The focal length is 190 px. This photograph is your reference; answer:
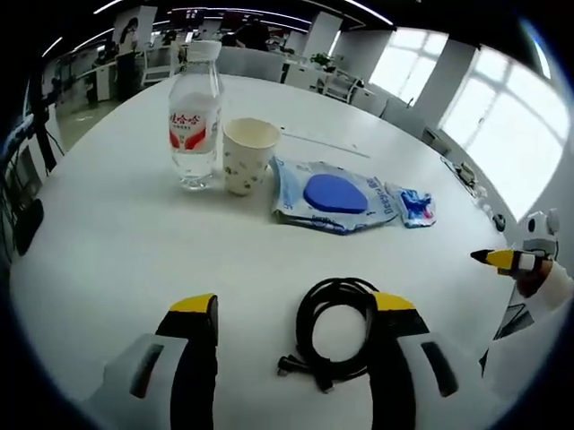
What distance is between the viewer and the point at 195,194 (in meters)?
0.213

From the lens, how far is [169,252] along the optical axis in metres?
0.158

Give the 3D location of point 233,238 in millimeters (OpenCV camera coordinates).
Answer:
(-62, 27, 193)

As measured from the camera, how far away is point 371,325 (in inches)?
3.27

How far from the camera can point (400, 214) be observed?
0.317 meters

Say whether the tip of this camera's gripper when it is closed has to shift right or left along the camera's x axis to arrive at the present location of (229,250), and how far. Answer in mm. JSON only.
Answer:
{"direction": "left", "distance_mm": 62}

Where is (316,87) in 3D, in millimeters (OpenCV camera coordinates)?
(395, -2102, 2654)

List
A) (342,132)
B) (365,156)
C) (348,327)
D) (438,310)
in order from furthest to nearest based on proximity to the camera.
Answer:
(342,132)
(365,156)
(438,310)
(348,327)

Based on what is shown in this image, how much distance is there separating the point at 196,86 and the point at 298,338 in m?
0.235

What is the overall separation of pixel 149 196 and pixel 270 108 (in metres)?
0.410

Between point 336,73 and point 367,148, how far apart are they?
2951 millimetres

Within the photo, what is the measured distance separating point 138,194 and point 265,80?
0.839 m

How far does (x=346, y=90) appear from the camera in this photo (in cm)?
267.6

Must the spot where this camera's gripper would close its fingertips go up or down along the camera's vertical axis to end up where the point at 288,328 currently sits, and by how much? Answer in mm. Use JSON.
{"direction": "down", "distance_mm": 54}

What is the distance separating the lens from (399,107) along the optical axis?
3.829 feet

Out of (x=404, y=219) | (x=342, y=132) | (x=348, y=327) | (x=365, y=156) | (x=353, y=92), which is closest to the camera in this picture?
(x=348, y=327)

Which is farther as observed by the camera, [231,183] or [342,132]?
[342,132]

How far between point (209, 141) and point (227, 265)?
4.99 inches

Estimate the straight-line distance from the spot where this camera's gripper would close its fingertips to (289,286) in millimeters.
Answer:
57

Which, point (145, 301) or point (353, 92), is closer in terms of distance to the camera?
point (145, 301)

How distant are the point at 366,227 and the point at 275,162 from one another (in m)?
0.162

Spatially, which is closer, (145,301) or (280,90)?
(145,301)

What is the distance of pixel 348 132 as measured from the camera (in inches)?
20.75

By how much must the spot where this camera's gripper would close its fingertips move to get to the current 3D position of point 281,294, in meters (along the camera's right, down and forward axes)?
(-0.008, 0.027, 0.045)

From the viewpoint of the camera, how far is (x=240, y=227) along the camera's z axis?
0.205 metres

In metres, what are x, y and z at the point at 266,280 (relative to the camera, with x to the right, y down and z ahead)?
(-0.025, 0.066, 0.174)

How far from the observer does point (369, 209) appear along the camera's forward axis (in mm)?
288
